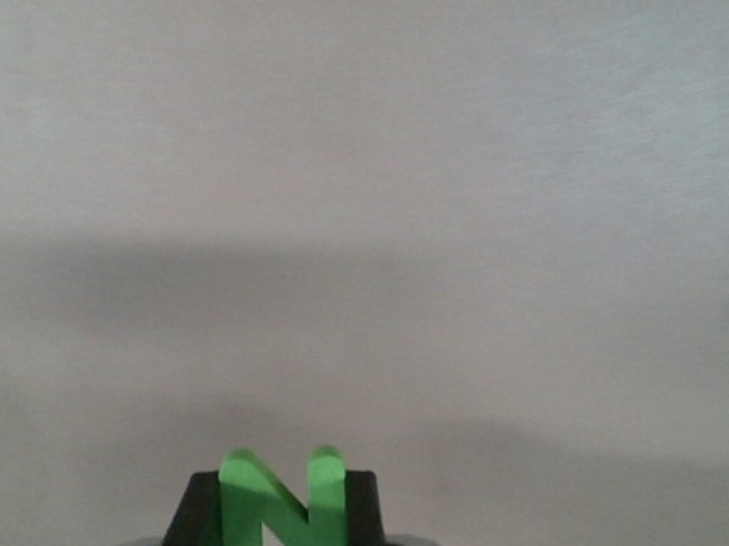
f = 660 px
Q1. From this vantage point, how far off is the spot at pixel (623,321)? Roughly is fine.
A1. About 23 cm.

Q2. Is the spot at pixel (394,54) less than 10 cm away from where the picture was taken? Write 1 for yes and 0 for no.
A2. 0

Q3. From where this photo was taken, how far away is the spot at pixel (566,253)? Roughly is fine.
A3. About 22 cm.

